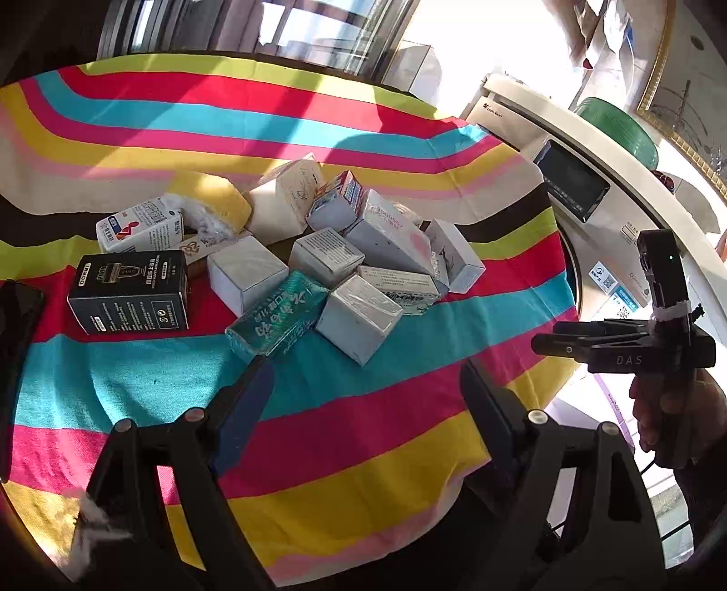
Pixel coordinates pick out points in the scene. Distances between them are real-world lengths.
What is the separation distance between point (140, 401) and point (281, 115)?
0.44 m

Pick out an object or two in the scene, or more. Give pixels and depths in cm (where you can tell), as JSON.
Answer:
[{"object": "black box", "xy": [129, 296], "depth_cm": 13.0}, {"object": "striped tablecloth", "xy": [363, 409], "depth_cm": 18.5}, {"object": "green bowl", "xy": [623, 132]}, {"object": "teal box", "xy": [277, 318], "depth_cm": 17.9}, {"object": "yellow sponge", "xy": [218, 195]}, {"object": "washing machine", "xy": [590, 191]}]

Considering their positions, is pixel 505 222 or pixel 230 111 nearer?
pixel 230 111

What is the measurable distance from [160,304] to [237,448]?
120 millimetres

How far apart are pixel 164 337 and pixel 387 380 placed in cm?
16.9

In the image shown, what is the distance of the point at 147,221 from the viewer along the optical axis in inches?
6.85

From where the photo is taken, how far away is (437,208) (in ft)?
1.51

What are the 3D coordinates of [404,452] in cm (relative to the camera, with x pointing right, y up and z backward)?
(2.8, -11.2, -17.3)

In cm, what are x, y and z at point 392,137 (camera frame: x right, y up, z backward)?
(5.6, 30.7, -49.2)

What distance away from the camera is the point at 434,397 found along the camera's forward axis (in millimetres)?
214

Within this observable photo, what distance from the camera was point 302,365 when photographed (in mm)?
190

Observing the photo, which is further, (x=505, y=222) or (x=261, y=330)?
(x=505, y=222)

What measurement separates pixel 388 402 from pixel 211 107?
46.6 cm

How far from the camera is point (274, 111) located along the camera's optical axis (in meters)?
0.38

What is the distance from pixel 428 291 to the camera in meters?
0.26

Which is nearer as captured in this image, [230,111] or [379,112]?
[230,111]

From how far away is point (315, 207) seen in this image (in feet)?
0.84

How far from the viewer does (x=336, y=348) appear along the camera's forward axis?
0.690ft
